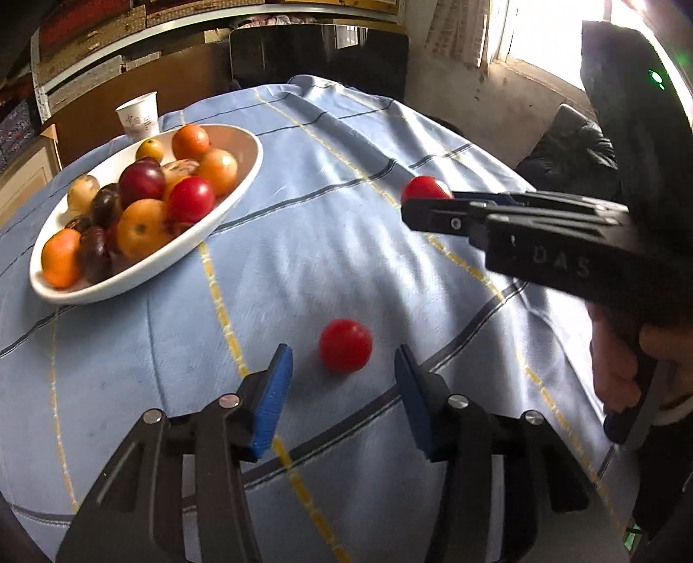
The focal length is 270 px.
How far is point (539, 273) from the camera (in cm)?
6.3
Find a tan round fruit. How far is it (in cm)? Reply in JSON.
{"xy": [143, 231], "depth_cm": 12.4}
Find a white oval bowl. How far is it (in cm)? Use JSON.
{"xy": [239, 141], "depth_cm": 22.8}
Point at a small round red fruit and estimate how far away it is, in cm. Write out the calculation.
Location: (345, 347)
Endpoints: (345, 318), (345, 373)
Size in pixels = 373 - 318 = 55 px
Actual size: about 2.6 cm
Depth = focal length * actual size / size in pixels = 270 * 2.6 / 55 = 12.8 cm
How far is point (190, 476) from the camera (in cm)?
8.8
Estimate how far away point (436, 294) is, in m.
0.165
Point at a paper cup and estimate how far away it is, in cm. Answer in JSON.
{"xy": [143, 127], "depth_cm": 27.1}
